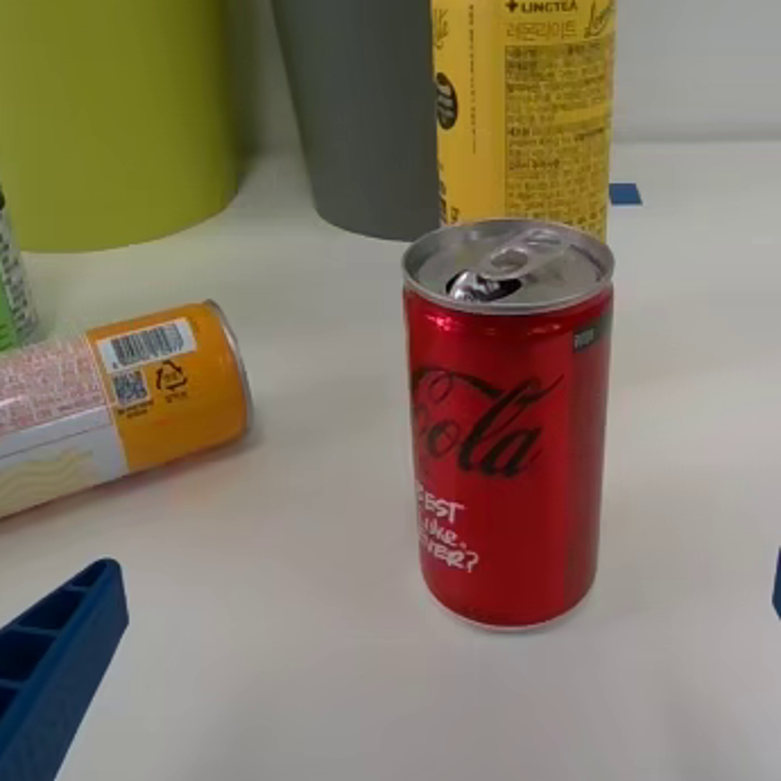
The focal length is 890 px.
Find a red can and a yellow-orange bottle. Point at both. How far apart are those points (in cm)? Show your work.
Red can: at (510, 354), depth ≈ 20.1 cm
Yellow-orange bottle: at (524, 16), depth ≈ 27.5 cm
Offset across the image ≈ 10.2 cm
Depth offset = 27.5 - 20.1 = 7.4 cm
Distance = sqrt(offset across the image^2 + depth offset^2) = sqrt(10.2^2 + 7.4^2) = 12.6 cm
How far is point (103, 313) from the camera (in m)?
0.43
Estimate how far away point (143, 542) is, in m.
0.29
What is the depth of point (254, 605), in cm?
26.1
